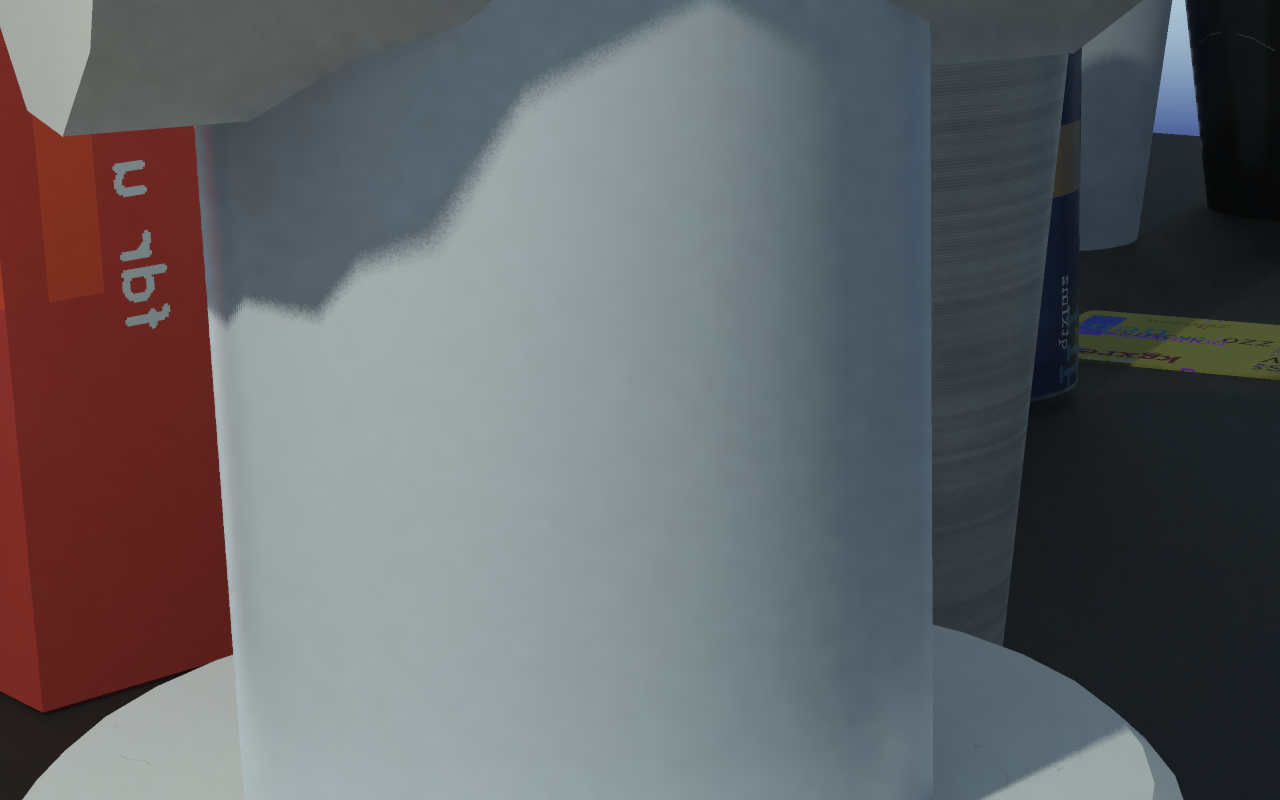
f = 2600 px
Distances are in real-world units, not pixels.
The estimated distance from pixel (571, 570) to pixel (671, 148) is 4.4 cm.
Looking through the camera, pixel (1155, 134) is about 100.0 cm away.
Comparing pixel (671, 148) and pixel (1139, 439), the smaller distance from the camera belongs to pixel (671, 148).
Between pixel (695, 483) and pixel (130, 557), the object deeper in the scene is pixel (130, 557).
